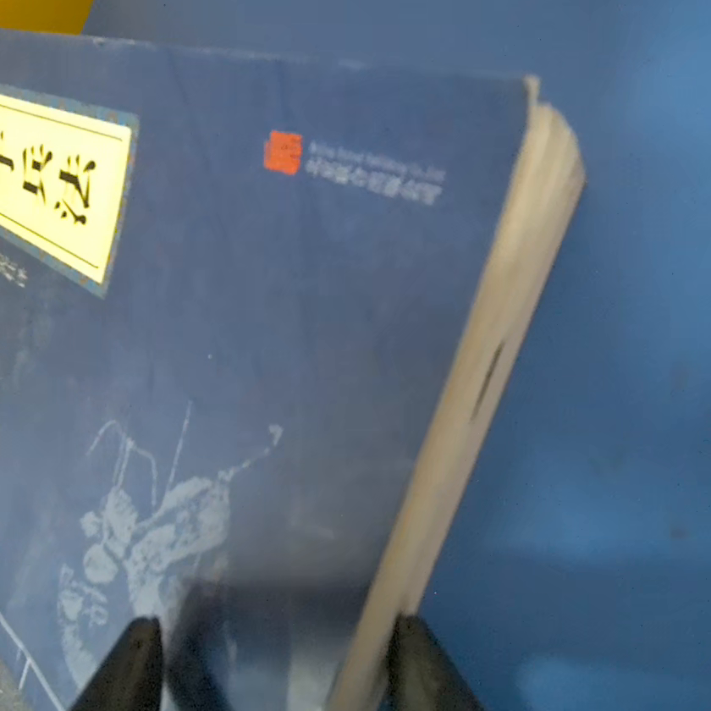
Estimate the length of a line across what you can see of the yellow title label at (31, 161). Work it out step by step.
True span: about 3.1 cm
Edge pixels: (13, 235), (46, 106)
Apparent span = sqrt((46 - 13)^2 + (235 - 106)^2) = 133 px
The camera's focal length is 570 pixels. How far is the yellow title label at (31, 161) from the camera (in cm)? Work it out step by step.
Distance from the camera = focal length * true span / apparent span = 570 * 3.1 / 133 = 13.3 cm
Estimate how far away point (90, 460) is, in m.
0.12
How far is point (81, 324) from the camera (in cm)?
12.3
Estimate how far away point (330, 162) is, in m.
0.08
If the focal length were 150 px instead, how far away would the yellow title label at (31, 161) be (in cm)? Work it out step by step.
Distance from the camera = focal length * true span / apparent span = 150 * 3.1 / 133 = 3.5 cm
